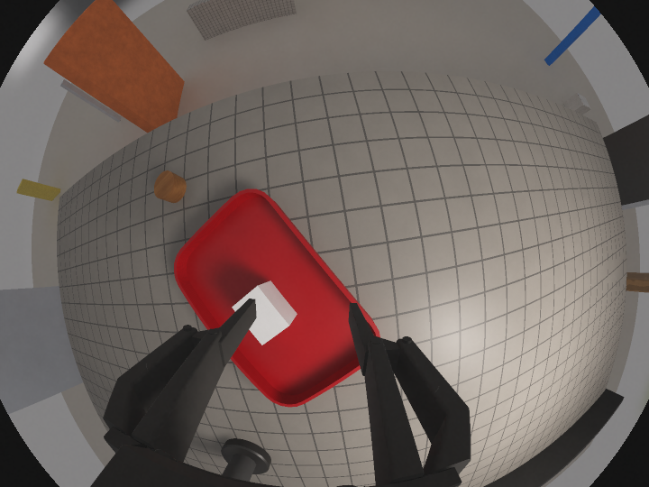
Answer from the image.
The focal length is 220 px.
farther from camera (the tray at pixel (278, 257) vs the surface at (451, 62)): surface at (451, 62)
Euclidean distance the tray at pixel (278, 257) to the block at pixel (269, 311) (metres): 0.073
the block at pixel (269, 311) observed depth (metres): 0.218
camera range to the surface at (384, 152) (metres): 0.271
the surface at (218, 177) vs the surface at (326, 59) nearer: surface at (218, 177)
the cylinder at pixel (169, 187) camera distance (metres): 0.254
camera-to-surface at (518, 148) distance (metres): 0.260
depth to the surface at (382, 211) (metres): 0.268
